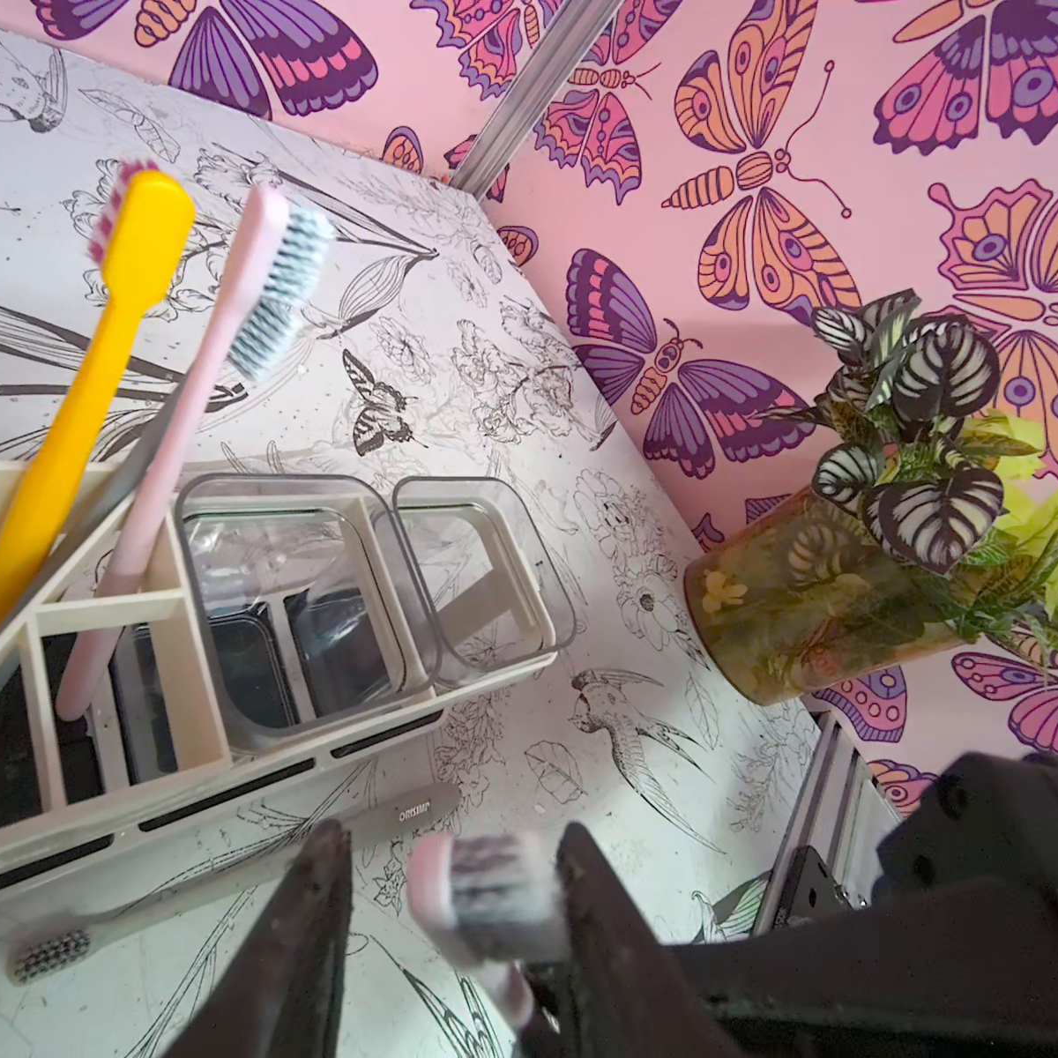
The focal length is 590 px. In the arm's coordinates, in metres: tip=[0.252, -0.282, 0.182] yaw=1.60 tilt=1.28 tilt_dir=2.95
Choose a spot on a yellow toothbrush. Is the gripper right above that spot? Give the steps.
Yellow toothbrush: pixel (145, 222)
Going straight down, the gripper lands at: (153, 979)
Offset right in the picture ≈ -0.081 m
Offset up in the picture ≈ 0.089 m
Picture right, in the arm's axes = (cos(yaw), sin(yaw)) = (cos(1.60), sin(1.60)) = (-0.029, 1.000)
Picture up, in the arm's axes = (-sin(yaw), cos(yaw)) = (-1.000, -0.029)
Move = offset right × picture right + offset up × picture up = -0.081 × (-0.029, 1.000) + 0.089 × (-1.000, -0.029) = (-0.087, -0.084) m
Goal = tip + move = (0.252, -0.282) + (-0.087, -0.084) = (0.165, -0.366) m
Length of the move = √((-0.087)² + (-0.084)²) = 0.121 m
Lined up (within 0.02 m)? 0.121 ≥ 0.02, so no
